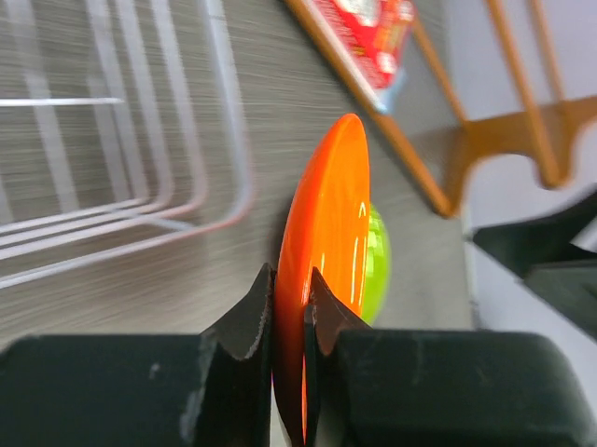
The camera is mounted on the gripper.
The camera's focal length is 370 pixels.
- Which of the two, the spot at (175, 264) or the spot at (4, 293), is further from the camera?
- The spot at (175, 264).
- Camera-to-spot at (95, 405) range?
- 3.0 cm.
- Give the depth of the spot at (107, 207) relative to the camera.
- 23.6 cm.
- Between the spot at (465, 230) and the spot at (157, 14), which is at greater depth?
- The spot at (465, 230).
- How far back from the lens is the spot at (465, 50)?
- 65.9 cm.
